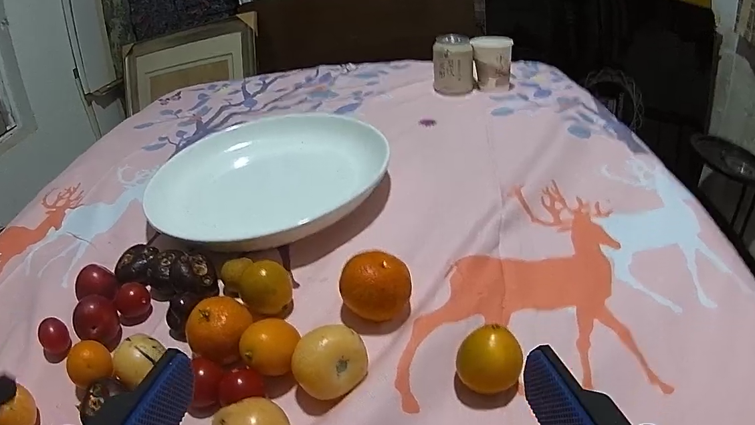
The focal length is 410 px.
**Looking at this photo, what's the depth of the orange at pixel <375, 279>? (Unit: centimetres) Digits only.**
25.8

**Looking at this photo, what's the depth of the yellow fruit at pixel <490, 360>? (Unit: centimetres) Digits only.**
20.5

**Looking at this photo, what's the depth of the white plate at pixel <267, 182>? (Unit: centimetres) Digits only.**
43.6

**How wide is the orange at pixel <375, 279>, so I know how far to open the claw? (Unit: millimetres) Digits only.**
46

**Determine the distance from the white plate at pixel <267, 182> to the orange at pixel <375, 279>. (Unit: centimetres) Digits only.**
22.6

